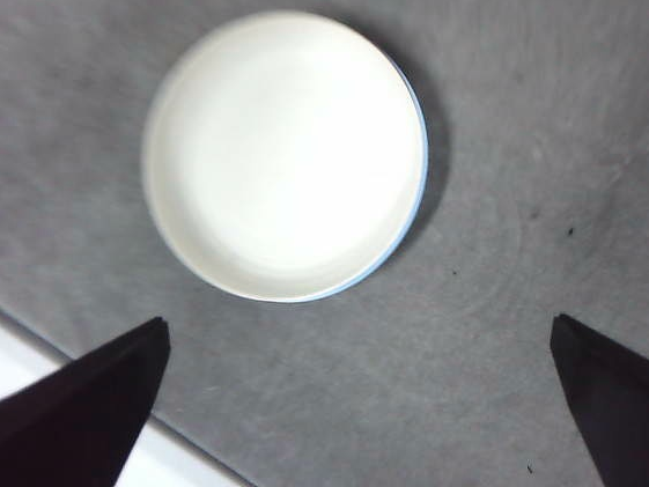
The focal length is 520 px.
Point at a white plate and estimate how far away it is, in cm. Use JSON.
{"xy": [284, 155], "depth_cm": 38.9}
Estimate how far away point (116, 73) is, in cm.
45.6
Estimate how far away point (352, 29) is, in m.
0.400
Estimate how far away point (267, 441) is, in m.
0.376
